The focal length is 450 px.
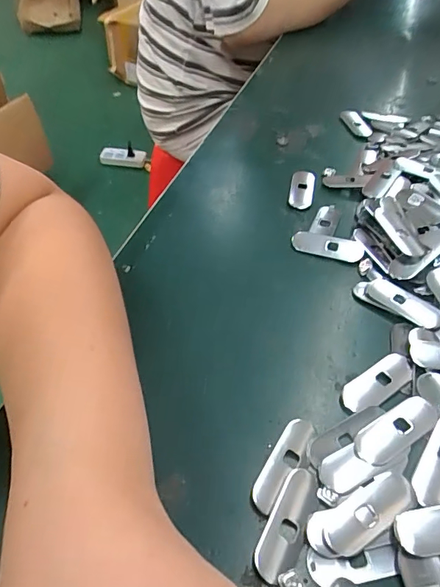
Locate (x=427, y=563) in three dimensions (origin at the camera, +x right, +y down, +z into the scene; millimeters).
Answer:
(89, 116, 191)

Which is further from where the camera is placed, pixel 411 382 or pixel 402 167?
pixel 402 167

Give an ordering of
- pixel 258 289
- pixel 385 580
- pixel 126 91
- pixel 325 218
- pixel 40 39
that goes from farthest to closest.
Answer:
1. pixel 40 39
2. pixel 126 91
3. pixel 325 218
4. pixel 258 289
5. pixel 385 580

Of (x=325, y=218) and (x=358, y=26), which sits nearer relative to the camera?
(x=325, y=218)

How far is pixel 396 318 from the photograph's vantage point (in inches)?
11.13

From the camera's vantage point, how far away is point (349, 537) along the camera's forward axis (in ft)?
0.654

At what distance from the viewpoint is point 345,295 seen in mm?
295

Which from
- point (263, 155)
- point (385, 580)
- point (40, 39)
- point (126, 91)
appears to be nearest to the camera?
point (385, 580)

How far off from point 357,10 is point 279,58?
18.3cm

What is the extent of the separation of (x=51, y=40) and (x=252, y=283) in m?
2.417

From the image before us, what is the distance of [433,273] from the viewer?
0.977ft

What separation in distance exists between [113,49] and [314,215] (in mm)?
1807

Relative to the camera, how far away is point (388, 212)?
0.334 metres

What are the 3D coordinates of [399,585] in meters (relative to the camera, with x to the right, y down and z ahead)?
(0.076, 0.124, 0.189)

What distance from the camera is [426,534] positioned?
0.196 metres

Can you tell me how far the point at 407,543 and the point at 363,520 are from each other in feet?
0.065

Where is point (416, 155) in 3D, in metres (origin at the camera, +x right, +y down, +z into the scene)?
(0.172, -0.121, 0.391)

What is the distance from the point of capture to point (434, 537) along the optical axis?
0.196 m

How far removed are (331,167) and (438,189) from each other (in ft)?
0.296

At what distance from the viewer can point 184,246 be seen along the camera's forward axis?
1.106 ft

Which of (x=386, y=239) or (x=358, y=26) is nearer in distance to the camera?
(x=386, y=239)

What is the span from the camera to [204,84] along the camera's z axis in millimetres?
767

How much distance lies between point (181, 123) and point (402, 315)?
62.9cm
